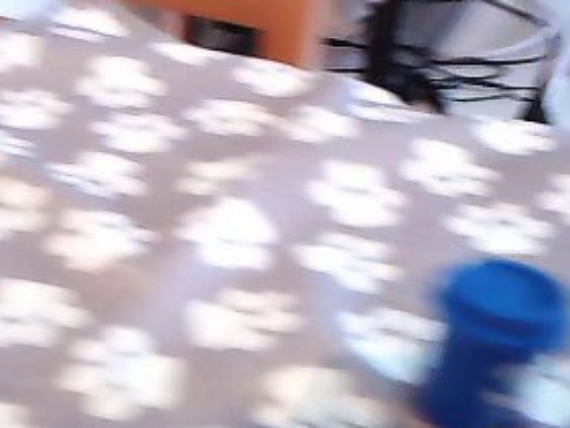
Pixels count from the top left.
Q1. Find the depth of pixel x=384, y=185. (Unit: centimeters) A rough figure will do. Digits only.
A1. 35

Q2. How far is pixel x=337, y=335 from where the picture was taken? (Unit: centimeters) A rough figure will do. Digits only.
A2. 27

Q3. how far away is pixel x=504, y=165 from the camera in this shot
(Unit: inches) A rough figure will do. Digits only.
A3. 14

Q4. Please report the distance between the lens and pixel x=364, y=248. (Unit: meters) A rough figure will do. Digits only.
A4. 0.31

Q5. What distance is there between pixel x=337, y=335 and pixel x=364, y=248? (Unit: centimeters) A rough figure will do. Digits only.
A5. 5

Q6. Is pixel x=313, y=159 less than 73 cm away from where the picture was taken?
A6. yes

